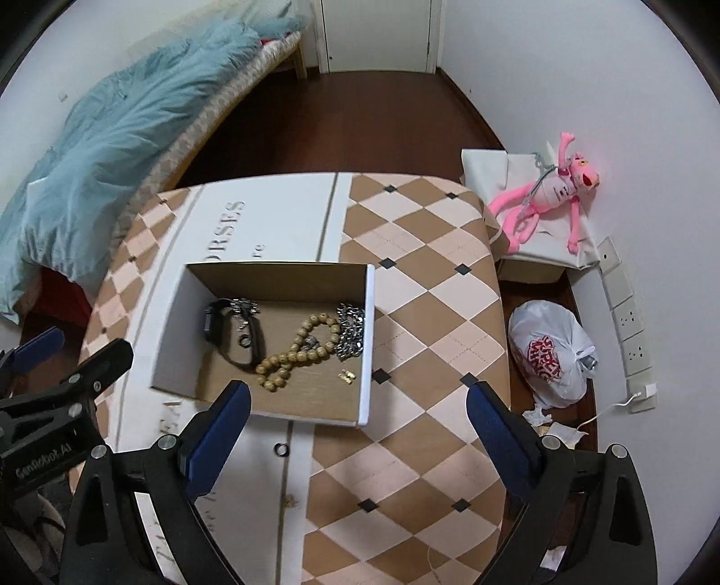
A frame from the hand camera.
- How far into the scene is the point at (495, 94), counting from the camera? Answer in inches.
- The point at (495, 94) sits about 35.2 in away.
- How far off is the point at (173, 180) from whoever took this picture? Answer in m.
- Estimated at 0.528 m.
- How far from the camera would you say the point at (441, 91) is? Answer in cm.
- Maybe 142.5 cm.
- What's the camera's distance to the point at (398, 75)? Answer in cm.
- I'd estimate 156.8 cm.
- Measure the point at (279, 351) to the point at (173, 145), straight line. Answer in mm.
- About 608 mm apart.
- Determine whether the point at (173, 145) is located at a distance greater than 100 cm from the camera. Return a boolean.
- false
